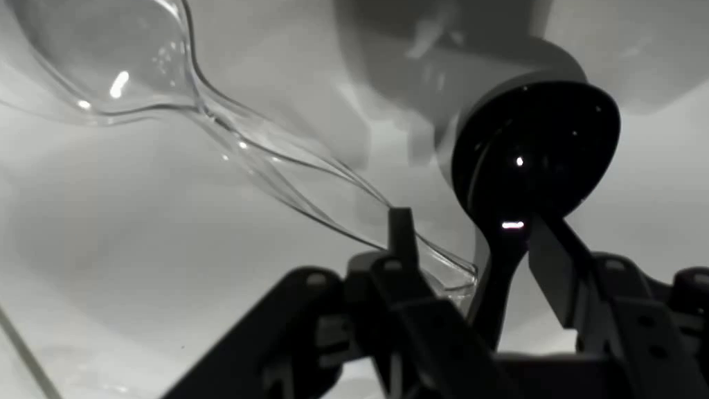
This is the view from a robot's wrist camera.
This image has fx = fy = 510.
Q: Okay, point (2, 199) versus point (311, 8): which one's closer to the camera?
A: point (311, 8)
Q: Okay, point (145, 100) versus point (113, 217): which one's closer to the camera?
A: point (145, 100)
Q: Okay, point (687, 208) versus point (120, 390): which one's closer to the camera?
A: point (687, 208)
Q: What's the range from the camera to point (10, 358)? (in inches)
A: 11.5
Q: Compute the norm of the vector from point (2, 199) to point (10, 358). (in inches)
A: 4.6
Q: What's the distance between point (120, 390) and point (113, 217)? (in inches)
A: 5.2
